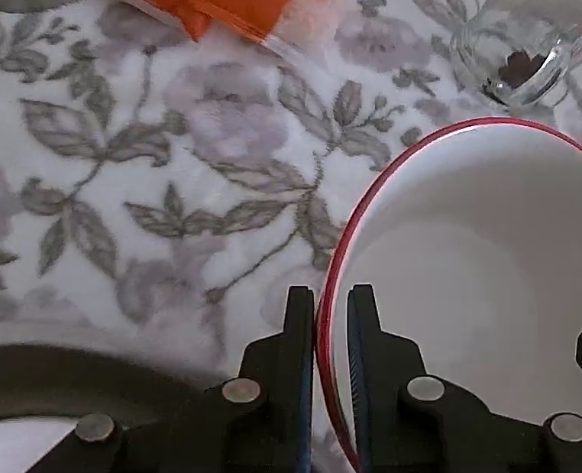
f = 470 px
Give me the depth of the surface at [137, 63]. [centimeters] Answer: About 24.8 centimeters
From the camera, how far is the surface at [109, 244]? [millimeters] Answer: About 217 millimeters
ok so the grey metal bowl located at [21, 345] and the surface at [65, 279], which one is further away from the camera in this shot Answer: The surface at [65, 279]
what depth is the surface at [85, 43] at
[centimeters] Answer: About 24.3 centimeters
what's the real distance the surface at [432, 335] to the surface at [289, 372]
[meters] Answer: About 0.083 meters
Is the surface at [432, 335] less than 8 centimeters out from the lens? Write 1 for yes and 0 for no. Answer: 0
